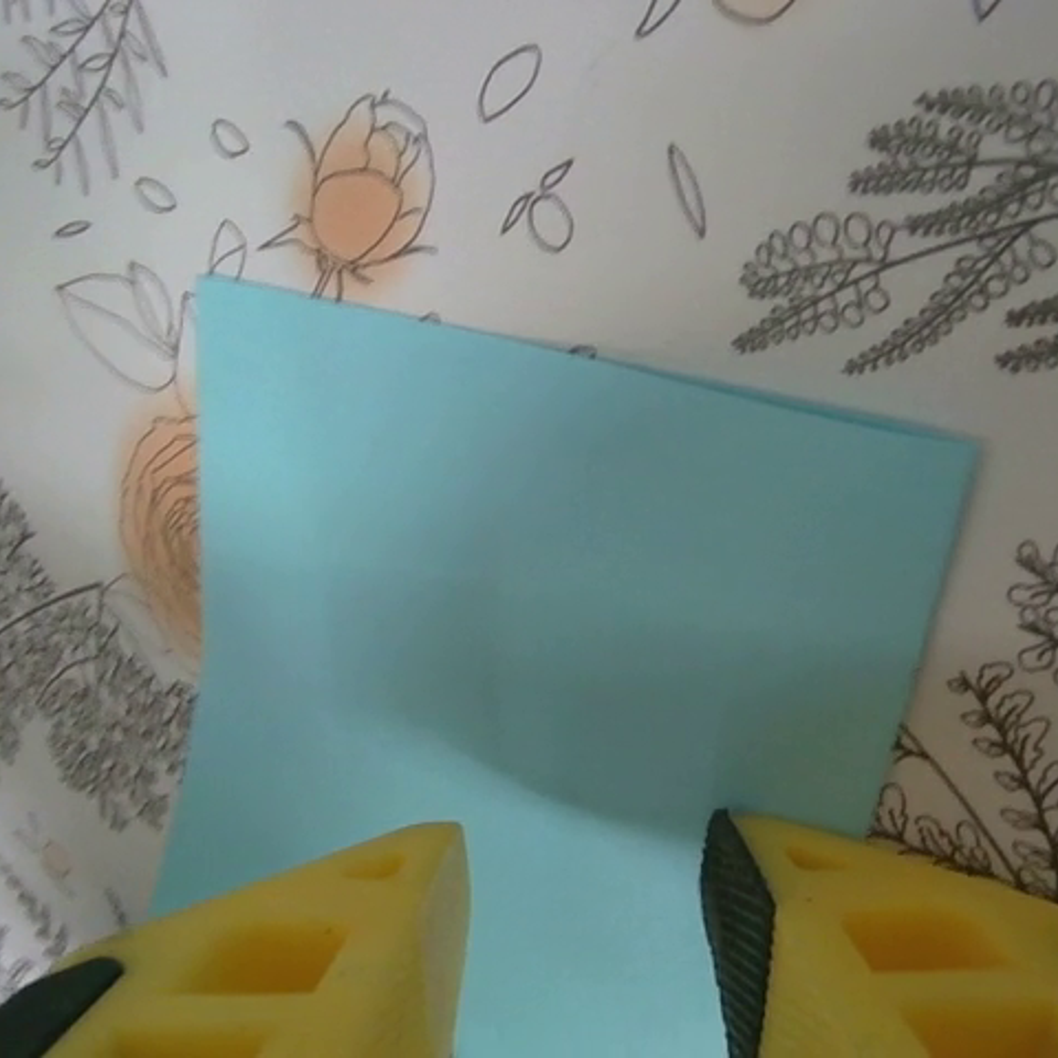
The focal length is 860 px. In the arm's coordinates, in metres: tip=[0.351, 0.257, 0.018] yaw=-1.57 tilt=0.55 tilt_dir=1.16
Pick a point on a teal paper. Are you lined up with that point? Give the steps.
Teal paper: pixel (563, 605)
Going straight down, the gripper lands at: (623, 826)
Error right in the image ≈ -0.007 m
Error up in the image ≈ 0.026 m
Image right, in the arm's axes = (cos(yaw), sin(yaw)) = (cos(-1.57), sin(-1.57)) = (0.001, -1.000)
Image up, in the arm's axes = (-sin(yaw), cos(yaw)) = (1.000, 0.001)
Move = error right × image right + error up × image up = -0.007 × (0.001, -1.000) + 0.026 × (1.000, 0.001) = (0.026, 0.007) m
New position = tip + move = (0.351, 0.257) + (0.026, 0.007) = (0.377, 0.264) m
Distance to move = √(0.026² + 0.007²) = 0.027 m
Lined up (within 0.02 m)? 0.027 ≥ 0.02, so no
